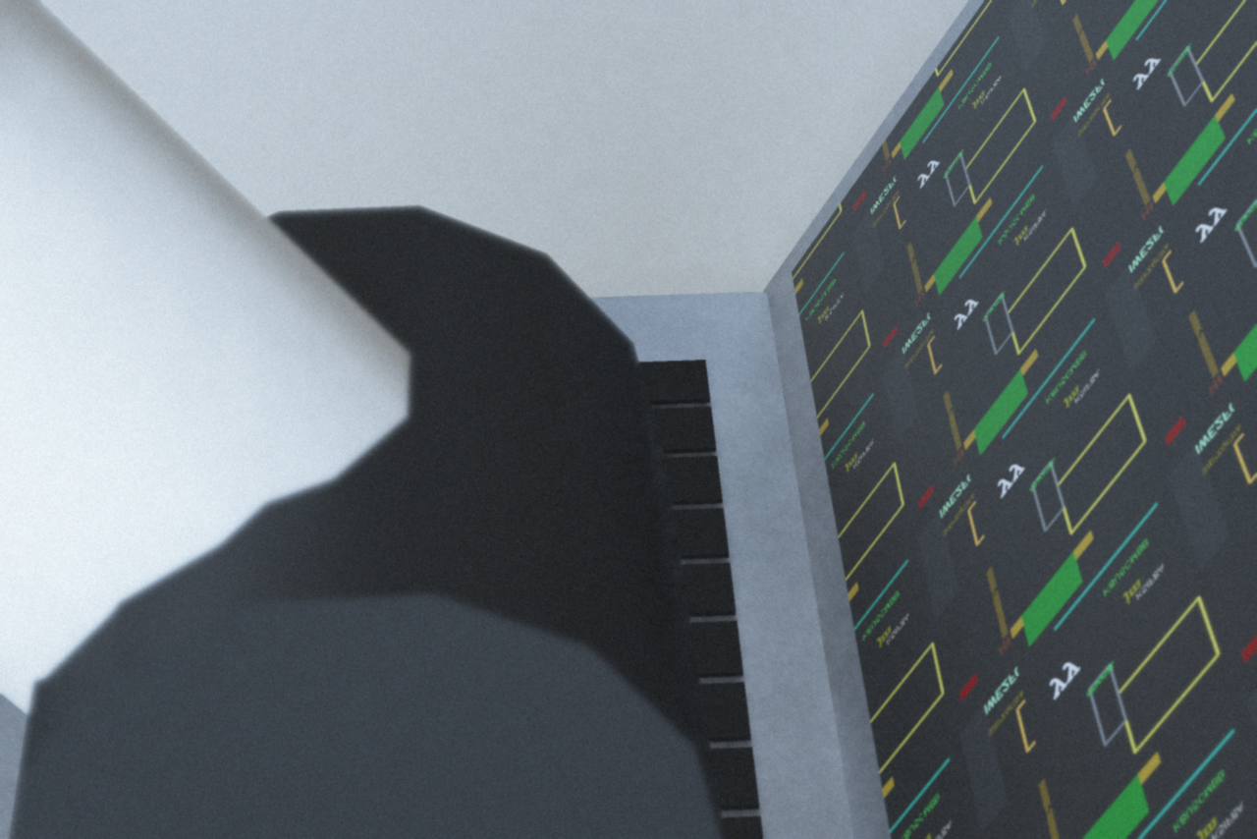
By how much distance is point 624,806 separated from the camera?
24.3cm

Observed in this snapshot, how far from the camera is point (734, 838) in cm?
51.6

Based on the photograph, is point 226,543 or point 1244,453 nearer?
point 226,543

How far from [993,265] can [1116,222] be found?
43 mm

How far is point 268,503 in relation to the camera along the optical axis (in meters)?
0.241

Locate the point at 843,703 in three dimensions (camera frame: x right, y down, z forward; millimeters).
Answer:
(38, 51, 545)

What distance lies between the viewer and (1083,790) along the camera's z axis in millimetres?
455

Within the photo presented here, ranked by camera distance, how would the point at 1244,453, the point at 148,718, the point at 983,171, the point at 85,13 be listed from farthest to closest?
1. the point at 85,13
2. the point at 983,171
3. the point at 1244,453
4. the point at 148,718

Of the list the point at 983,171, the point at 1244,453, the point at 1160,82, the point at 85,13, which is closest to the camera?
the point at 1244,453

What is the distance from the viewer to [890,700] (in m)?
0.527

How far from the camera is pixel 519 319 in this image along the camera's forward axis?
274mm

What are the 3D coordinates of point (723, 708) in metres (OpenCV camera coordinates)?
(0.017, 0.052, 0.547)

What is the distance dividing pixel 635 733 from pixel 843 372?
0.379 metres

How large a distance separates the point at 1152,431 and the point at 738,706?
102 millimetres

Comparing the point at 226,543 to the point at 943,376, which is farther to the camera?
the point at 943,376

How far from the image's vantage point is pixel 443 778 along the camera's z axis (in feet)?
0.787

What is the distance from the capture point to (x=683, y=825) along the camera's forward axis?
244mm

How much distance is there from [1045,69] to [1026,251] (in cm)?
4.8

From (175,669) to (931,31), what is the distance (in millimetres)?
610

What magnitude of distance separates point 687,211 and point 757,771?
0.230 m

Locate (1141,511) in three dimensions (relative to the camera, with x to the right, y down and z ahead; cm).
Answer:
(8.0, 1.4, 47.7)

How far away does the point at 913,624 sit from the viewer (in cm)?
53.2

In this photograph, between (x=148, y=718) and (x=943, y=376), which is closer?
(x=148, y=718)
